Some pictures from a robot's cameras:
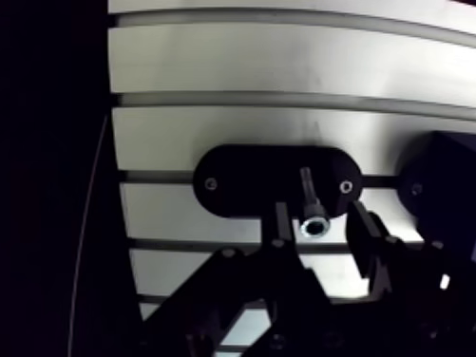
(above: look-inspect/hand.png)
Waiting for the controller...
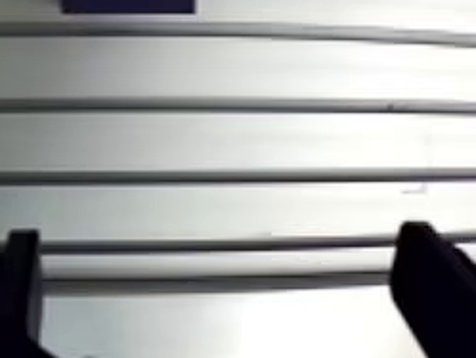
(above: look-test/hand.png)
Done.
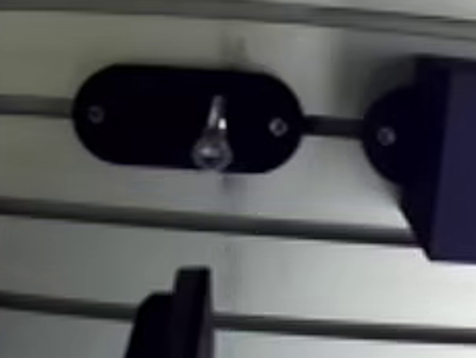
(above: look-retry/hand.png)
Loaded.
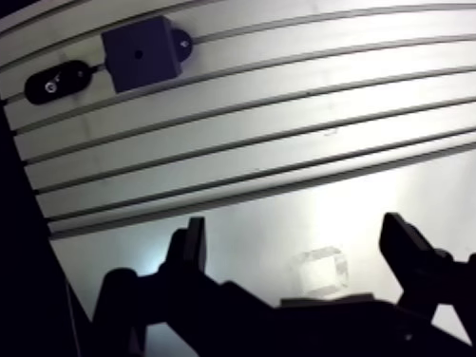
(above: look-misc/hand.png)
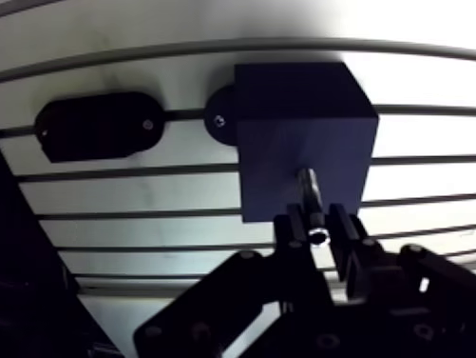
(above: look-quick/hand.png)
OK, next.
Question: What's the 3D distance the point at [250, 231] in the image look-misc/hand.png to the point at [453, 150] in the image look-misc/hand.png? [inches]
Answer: Approximately 13.9 inches

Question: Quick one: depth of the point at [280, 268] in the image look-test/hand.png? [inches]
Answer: Approximately 20.9 inches

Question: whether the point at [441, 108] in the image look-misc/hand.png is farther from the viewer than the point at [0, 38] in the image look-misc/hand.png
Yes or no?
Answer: Yes

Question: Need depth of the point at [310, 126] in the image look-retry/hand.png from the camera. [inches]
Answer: Approximately 14.7 inches

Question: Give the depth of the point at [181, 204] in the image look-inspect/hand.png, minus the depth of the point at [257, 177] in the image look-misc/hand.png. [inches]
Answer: -11.2 inches

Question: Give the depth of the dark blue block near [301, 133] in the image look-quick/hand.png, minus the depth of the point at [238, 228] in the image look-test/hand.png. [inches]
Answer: -13.1 inches

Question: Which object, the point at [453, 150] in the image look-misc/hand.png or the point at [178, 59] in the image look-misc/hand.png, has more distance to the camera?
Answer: The point at [453, 150] in the image look-misc/hand.png

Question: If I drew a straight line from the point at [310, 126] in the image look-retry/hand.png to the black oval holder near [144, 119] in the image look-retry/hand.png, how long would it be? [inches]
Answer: Approximately 3.1 inches

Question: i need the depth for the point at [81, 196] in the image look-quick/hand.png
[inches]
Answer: Approximately 12.0 inches

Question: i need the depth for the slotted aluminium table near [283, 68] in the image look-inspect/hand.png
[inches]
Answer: Approximately 8.1 inches

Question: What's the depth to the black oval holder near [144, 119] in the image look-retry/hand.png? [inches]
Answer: Approximately 13.9 inches

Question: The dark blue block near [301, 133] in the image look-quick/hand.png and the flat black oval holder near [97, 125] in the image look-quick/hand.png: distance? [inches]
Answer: Approximately 5.7 inches

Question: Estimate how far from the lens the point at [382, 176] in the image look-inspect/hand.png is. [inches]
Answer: Approximately 9.0 inches

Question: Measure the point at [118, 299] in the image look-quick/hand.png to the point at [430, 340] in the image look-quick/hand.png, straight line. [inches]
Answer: Approximately 15.5 inches

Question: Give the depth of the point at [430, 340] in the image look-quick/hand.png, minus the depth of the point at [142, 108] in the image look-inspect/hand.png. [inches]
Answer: -5.6 inches

